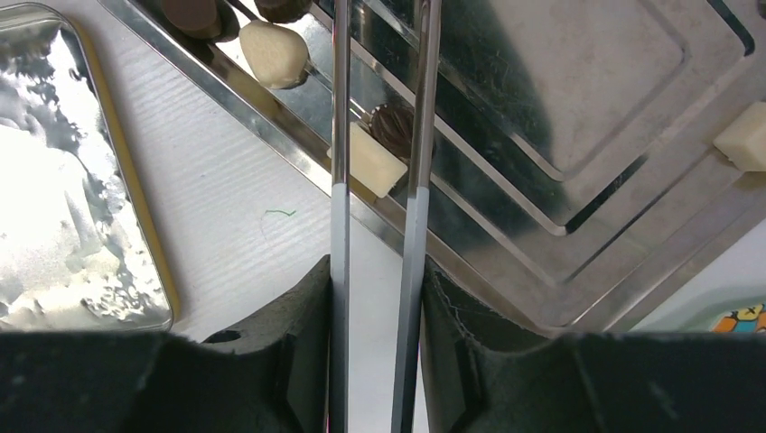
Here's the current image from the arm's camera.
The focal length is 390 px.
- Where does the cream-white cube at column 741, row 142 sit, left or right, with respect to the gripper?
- right
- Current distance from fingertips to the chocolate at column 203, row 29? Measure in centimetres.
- roughly 14 cm
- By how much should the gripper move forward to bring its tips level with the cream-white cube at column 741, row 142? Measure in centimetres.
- roughly 7 cm
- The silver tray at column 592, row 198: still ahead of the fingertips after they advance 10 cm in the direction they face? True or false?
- false
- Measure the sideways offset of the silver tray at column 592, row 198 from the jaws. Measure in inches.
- right: 5 in
